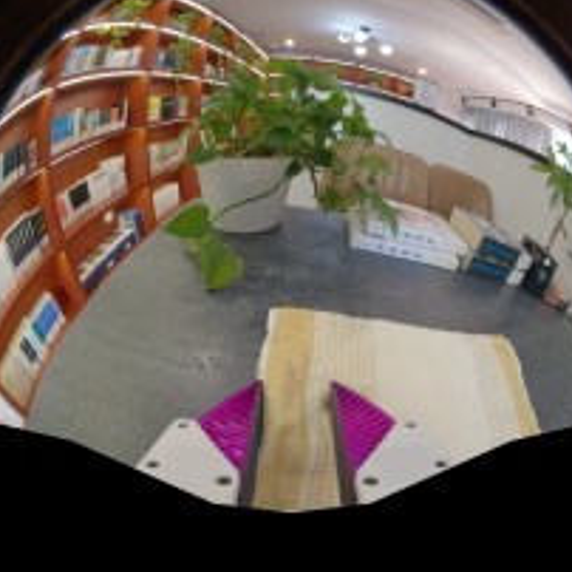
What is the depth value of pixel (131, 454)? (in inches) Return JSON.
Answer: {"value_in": 5.1}
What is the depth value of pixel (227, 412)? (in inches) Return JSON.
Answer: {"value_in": 4.5}
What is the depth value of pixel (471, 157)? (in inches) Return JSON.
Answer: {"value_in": 39.6}
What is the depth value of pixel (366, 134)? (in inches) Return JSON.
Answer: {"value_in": 12.7}
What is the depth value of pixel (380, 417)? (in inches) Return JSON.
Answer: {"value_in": 4.3}
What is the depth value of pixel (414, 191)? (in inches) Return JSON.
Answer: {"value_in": 31.0}
